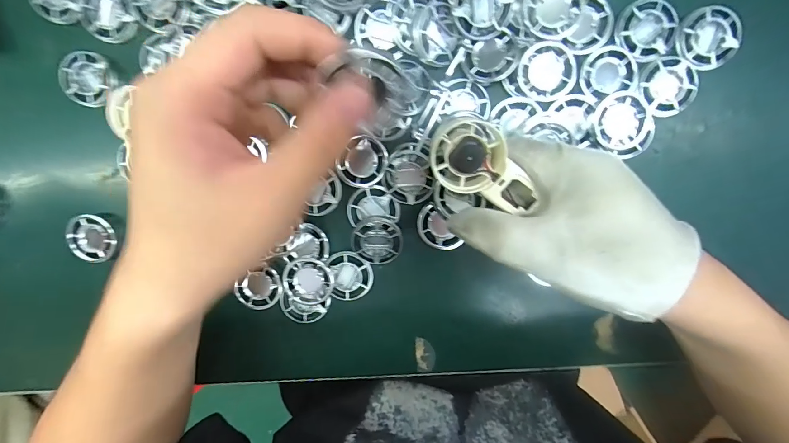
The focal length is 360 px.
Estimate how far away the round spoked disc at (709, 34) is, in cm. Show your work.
Edges: (676, 37), (742, 37)
True size ≈ 4.5 cm
Apparent size = 742 − 676 = 66 px
Depth = focal length × true size / apparent size = 360 × 4.5 / 66 = 24.5 cm
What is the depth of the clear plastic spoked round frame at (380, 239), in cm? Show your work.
Edges: (351, 239), (402, 239)
True size ≈ 3.9 cm
Apparent size = 402 − 351 = 51 px
Depth = focal length × true size / apparent size = 360 × 3.9 / 51 = 27.5 cm
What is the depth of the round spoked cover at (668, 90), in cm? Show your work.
Edges: (668, 55), (668, 117)
True size ≈ 4.2 cm
Apparent size = 117 − 55 = 62 px
Depth = focal length × true size / apparent size = 360 × 4.2 / 62 = 24.4 cm
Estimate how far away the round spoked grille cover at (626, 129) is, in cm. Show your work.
Edges: (624, 90), (624, 159)
True size ≈ 4.8 cm
Apparent size = 159 − 90 = 69 px
Depth = focal length × true size / apparent size = 360 × 4.8 / 69 = 25.0 cm
